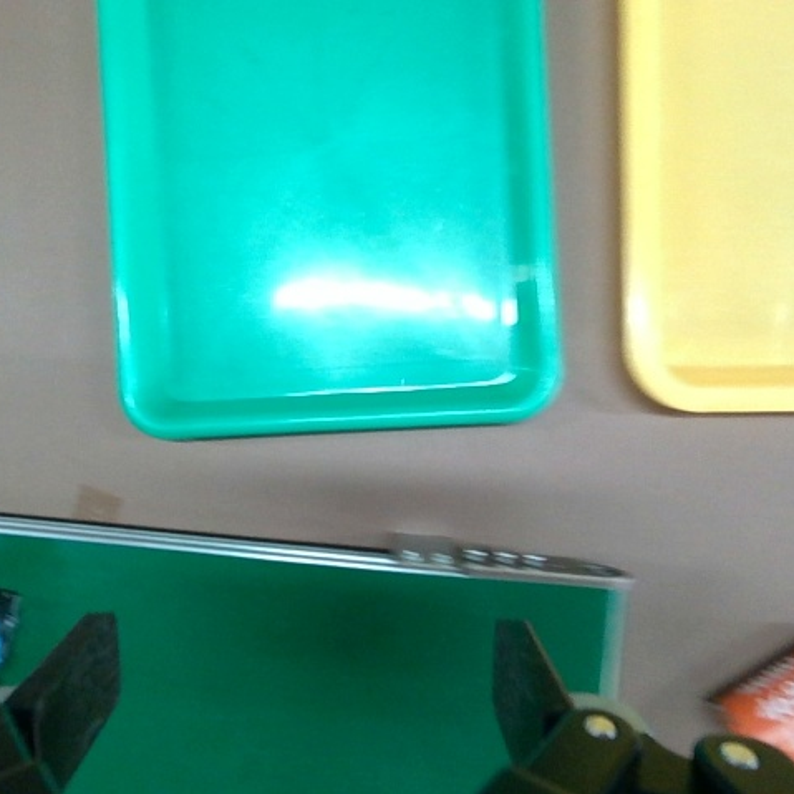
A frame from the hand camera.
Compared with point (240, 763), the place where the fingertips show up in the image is higher.
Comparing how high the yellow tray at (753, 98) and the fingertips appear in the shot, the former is higher.
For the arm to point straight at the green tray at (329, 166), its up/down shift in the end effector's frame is 17.3 centimeters up.
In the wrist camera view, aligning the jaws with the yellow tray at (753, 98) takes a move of 23.7 centimeters to the right and 20.5 centimeters up.
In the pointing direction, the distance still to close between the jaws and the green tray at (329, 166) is 24.2 centimeters.
